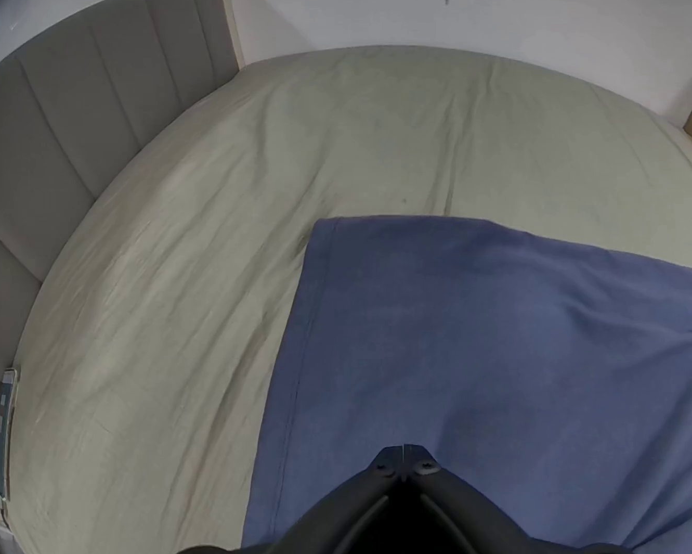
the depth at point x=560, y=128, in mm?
324
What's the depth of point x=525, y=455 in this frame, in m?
0.111
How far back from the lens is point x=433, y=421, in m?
0.133
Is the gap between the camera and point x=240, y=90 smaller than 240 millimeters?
No.
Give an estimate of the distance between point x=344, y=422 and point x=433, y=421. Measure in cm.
4.6
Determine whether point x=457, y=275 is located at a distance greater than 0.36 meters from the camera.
No.
